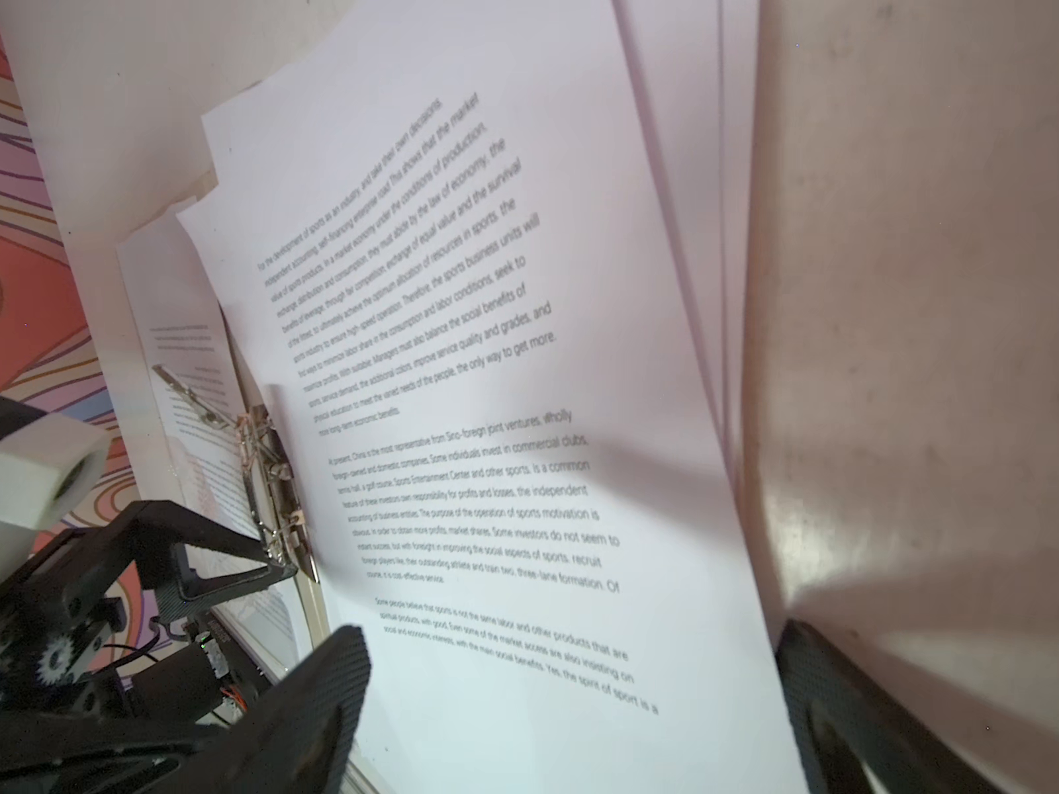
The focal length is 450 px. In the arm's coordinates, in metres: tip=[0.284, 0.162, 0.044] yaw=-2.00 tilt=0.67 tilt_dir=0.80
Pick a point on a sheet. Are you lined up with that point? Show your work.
Sheet: at (429, 233)
Going straight down, the gripper lands at: (635, 572)
Error right in the picture: about -0.070 m
Error up in the picture: about 0.082 m
Picture right, in the arm's axes = (cos(yaw), sin(yaw)) = (cos(-2.00), sin(-2.00)) = (-0.416, -0.909)
Picture up, in the arm's axes = (-sin(yaw), cos(yaw)) = (0.909, -0.416)
Move = error right * picture right + error up * picture up = -0.070 * (-0.416, -0.909) + 0.082 * (0.909, -0.416) = (0.104, 0.030) m
New position = tip + move = (0.284, 0.162) + (0.104, 0.030) = (0.388, 0.192) m
Distance to move = sqrt(0.104^2 + 0.030^2) = 0.108 m
Lined up (within 0.02 m)? 0.108 >= 0.02, so no
